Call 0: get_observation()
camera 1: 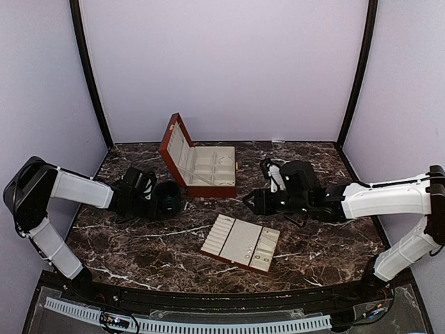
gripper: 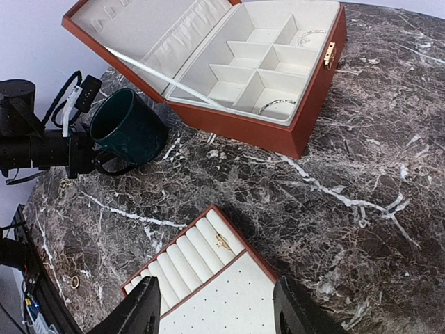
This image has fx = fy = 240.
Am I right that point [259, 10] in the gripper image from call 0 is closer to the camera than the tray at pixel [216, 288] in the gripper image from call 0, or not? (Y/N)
N.
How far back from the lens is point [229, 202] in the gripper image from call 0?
261 mm.
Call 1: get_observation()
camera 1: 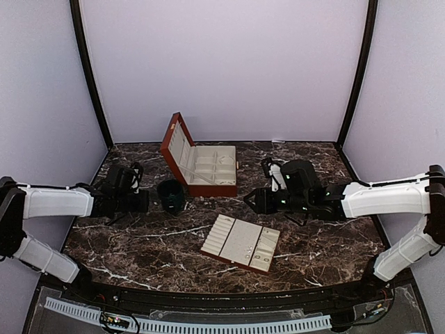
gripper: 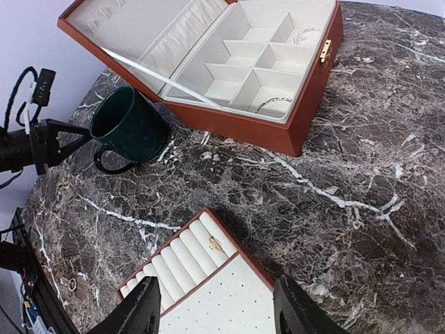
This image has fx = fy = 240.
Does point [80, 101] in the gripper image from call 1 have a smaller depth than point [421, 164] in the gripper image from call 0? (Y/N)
N.
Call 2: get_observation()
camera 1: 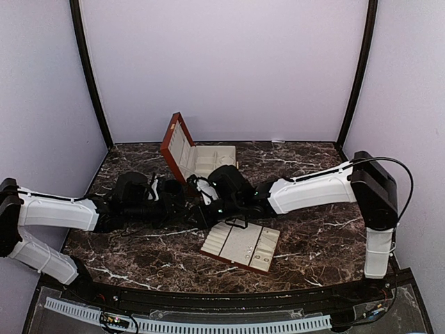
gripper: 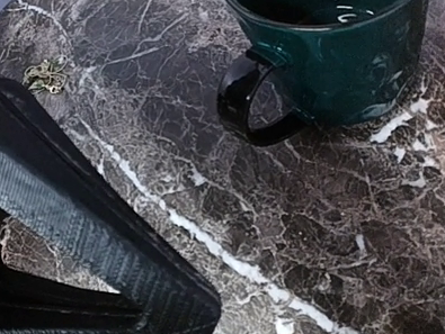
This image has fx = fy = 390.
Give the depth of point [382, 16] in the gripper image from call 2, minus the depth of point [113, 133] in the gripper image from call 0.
-162 mm.
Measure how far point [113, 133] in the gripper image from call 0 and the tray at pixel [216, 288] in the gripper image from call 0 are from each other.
213 mm.
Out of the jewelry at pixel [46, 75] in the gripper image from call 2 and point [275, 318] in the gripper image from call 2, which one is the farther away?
The jewelry at pixel [46, 75] in the gripper image from call 2.
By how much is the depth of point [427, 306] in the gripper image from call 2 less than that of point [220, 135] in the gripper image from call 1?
152 mm.
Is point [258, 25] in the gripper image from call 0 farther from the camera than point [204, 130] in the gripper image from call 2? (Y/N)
Y.
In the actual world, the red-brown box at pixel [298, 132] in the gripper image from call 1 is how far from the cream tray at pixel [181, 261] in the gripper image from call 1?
174 mm.
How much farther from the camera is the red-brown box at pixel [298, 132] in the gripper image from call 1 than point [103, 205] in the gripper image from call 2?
154 mm.
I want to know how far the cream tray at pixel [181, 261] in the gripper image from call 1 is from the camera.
229 mm.
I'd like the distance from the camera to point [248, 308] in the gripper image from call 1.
180 mm.
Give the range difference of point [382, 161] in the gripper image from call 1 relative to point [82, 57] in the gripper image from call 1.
-383 mm.
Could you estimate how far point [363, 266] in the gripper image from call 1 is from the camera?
172 mm.
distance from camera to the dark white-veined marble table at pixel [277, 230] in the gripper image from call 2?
190 mm.
